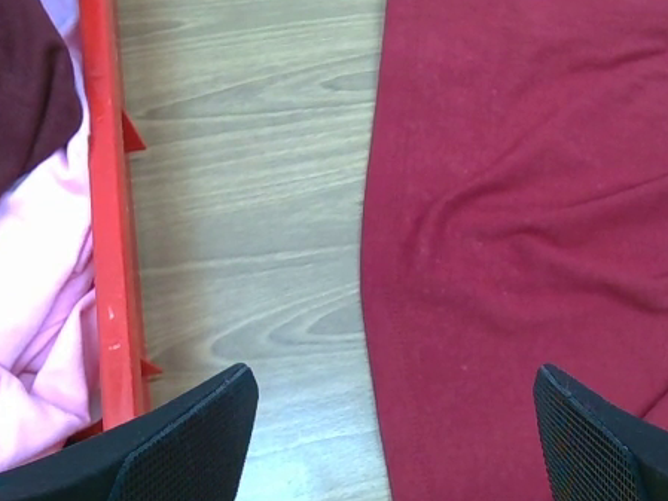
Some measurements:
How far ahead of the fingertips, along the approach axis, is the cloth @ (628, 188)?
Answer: about 23.2 centimetres
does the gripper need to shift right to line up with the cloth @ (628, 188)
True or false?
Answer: true
